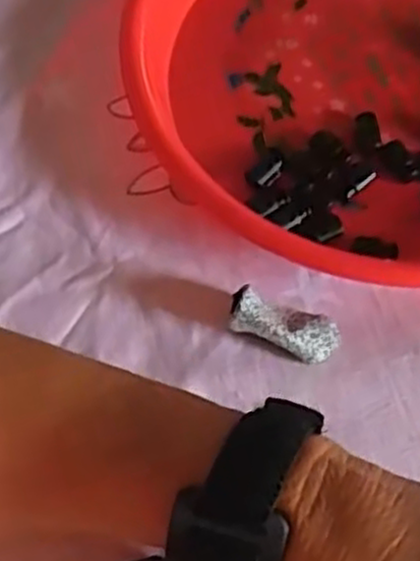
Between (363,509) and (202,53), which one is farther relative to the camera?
(202,53)

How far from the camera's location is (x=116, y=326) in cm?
34.0

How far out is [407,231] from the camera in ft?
1.179

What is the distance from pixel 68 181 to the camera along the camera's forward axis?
0.375m

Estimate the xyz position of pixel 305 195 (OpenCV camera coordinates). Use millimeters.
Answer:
(44, -38, 363)

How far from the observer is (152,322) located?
33.9cm

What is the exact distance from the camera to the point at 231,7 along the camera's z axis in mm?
427

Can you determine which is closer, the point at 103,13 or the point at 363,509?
the point at 363,509

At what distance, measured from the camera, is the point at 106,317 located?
34.2 centimetres

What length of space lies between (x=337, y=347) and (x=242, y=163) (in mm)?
105

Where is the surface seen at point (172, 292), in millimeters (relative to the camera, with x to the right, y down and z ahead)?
(-16, 6, 346)

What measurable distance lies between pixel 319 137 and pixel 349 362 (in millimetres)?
114

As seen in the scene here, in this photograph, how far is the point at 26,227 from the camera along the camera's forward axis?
0.365 meters

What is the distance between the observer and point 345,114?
0.390 metres

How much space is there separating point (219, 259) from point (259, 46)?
0.402ft

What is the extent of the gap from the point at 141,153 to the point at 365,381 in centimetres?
15.5

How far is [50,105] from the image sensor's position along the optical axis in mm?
396

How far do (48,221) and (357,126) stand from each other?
153 mm

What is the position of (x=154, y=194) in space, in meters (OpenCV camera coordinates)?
(-0.026, -0.039, 0.376)

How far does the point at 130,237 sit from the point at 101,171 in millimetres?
39
